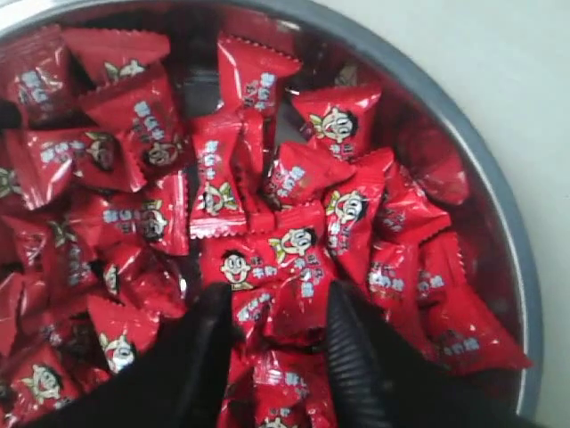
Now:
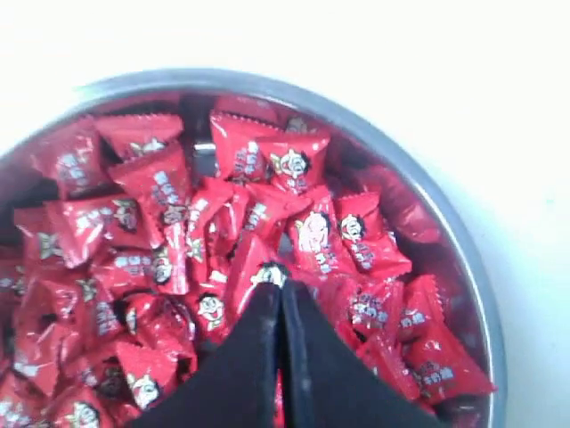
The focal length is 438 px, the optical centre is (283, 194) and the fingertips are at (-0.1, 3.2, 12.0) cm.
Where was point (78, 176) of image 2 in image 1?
[43, 99]
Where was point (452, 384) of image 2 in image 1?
[478, 357]
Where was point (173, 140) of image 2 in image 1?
[156, 63]
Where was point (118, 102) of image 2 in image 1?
[92, 10]
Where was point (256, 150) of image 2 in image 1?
[270, 83]
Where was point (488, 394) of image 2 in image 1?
[520, 369]
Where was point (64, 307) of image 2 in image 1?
[30, 251]
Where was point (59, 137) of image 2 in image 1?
[18, 51]
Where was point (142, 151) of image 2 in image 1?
[118, 74]
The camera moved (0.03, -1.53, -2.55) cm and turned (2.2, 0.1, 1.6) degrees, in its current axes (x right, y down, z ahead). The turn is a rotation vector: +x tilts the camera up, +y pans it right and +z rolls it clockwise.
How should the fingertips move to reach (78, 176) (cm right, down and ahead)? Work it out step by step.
Same point in image 1: (43, 99)
Lens distortion: small
Corrected for the turn = (43, 99) rotated by (-2.2, -0.1, -1.6) degrees = (41, 123)
Parallax in y = 123 - 176 = -53 px
Pixels from centre = 123 - 194 = -71 px
Depth = (focal length × move down - pixels from centre × move ahead) / parallax = (438 × (-1.53) - (-71) × (-2.55)) / (-53) = (-670.14 - 181.05) / (-53) = -851.19 / (-53) = 16.1 cm
Right of the camera = (x - centre x) × depth / focal length = (78 - 283) × 16.1 / 438 = -7.5 cm
Down from the camera = (y - centre y) × depth / focal length = (176 - 194) × 16.1 / 438 = -0.7 cm
From the fingertips = (right, down, depth) - fingertips = (-7.5, -0.7, 16.1) - (-0.1, 3.2, 12.0) = (-7.4, -3.9, 4.1) cm
Between the fingers? no
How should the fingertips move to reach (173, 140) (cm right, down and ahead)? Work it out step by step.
Same point in image 1: (156, 63)
Lens distortion: small
Corrected for the turn = (156, 63) rotated by (-2.2, -0.1, -1.6) degrees = (153, 85)
Parallax in y = 85 - 140 = -55 px
Pixels from centre = 85 - 194 = -109 px
Depth = (focal length × move down - pixels from centre × move ahead) / parallax = (438 × (-1.53) - (-109) × (-2.55)) / (-55) = (-670.14 - 277.95) / (-55) = -948.09 / (-55) = 17.2 cm
Right of the camera = (x - centre x) × depth / focal length = (173 - 283) × 17.2 / 438 = -4.3 cm
Down from the camera = (y - centre y) × depth / focal length = (140 - 194) × 17.2 / 438 = -2.1 cm
From the fingertips = (right, down, depth) - fingertips = (-4.3, -2.1, 17.2) - (-0.1, 3.2, 12.0) = (-4.2, -5.3, 5.2) cm
Between the fingers? no
